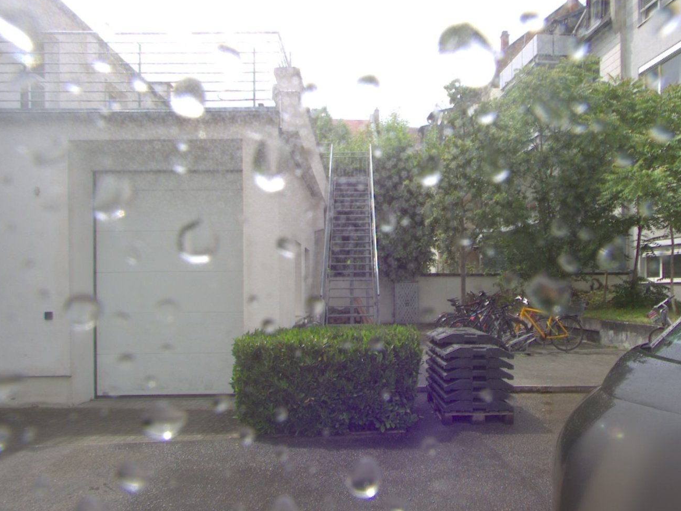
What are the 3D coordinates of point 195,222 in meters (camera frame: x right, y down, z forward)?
(-2.26, -0.49, 8.14)

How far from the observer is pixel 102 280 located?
814 cm

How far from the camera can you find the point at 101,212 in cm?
818

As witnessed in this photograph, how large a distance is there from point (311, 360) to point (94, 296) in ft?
14.9

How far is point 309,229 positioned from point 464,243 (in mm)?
4765

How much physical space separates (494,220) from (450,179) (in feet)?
5.07

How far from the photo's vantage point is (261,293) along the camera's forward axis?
7.31 meters

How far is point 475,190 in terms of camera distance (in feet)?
49.0

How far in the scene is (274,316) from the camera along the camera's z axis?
7.27m

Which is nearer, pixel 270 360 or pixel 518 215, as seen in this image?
pixel 270 360

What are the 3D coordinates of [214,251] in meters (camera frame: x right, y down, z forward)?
(-1.94, -0.06, 8.10)

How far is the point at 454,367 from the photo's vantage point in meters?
5.50

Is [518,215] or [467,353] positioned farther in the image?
[518,215]

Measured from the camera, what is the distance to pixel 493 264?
1605 centimetres

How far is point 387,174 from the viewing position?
18670mm

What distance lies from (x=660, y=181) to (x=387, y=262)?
9182 mm

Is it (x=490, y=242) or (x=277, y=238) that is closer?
(x=277, y=238)

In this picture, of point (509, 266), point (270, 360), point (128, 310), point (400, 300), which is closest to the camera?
point (270, 360)

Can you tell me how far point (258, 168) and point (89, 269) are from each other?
3039mm

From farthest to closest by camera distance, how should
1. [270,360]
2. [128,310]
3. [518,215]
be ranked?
[518,215] > [128,310] > [270,360]

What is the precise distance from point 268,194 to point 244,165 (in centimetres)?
94

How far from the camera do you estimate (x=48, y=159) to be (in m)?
7.56

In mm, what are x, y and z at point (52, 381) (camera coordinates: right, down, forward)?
(-4065, 1718, 7385)
